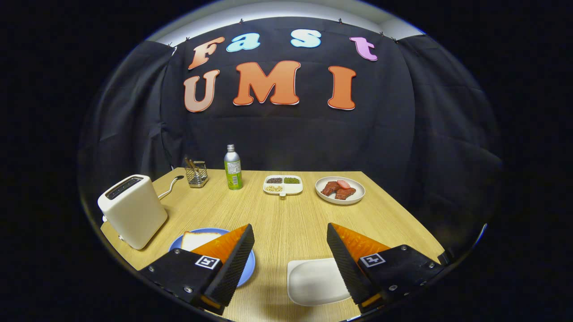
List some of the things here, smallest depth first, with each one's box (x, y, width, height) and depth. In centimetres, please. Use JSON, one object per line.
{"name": "brown meat piece", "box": [335, 187, 21, 13], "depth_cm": 51.5}
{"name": "green bottle", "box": [224, 144, 19, 46], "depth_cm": 52.9}
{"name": "metal mesh basket", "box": [185, 161, 24, 26], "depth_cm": 54.5}
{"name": "brown meat piece", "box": [321, 181, 20, 15], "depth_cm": 55.7}
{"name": "white divided tray", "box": [262, 175, 41, 21], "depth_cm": 57.1}
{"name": "white round plate", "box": [315, 176, 50, 29], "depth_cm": 61.6}
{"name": "orange letter", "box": [233, 61, 67, 45], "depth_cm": 64.2}
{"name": "orange letter", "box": [328, 66, 28, 44], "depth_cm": 67.9}
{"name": "orange letter", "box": [184, 70, 35, 42], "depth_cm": 73.1}

